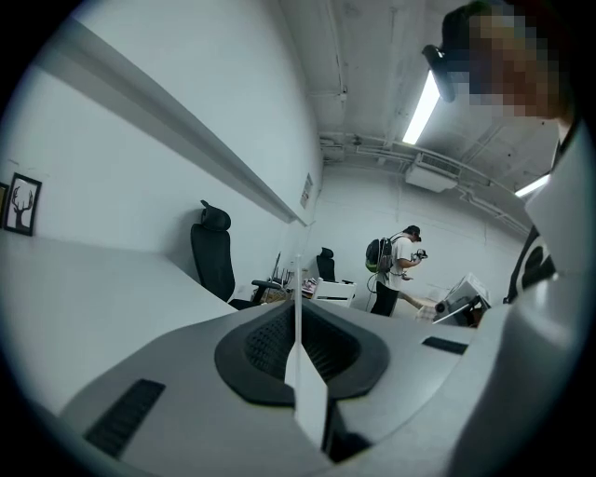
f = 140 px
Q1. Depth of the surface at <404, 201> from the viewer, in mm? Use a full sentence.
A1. The surface at <404, 201> has a depth from the camera of 2353 millimeters.

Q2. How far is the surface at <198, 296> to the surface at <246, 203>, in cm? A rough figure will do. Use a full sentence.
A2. The surface at <198, 296> and the surface at <246, 203> are 97 centimeters apart.

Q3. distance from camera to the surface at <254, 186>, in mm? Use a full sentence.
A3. Along the camera's viewing axis, the surface at <254, 186> is 1274 millimeters out.

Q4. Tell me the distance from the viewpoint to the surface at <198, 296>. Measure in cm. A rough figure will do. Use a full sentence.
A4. The camera sees the surface at <198, 296> at a depth of 41 centimeters.

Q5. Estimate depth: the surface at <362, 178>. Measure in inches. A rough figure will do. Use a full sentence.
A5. From where the picture was taken, the surface at <362, 178> is about 104 inches away.

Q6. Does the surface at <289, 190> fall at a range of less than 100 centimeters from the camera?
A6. no

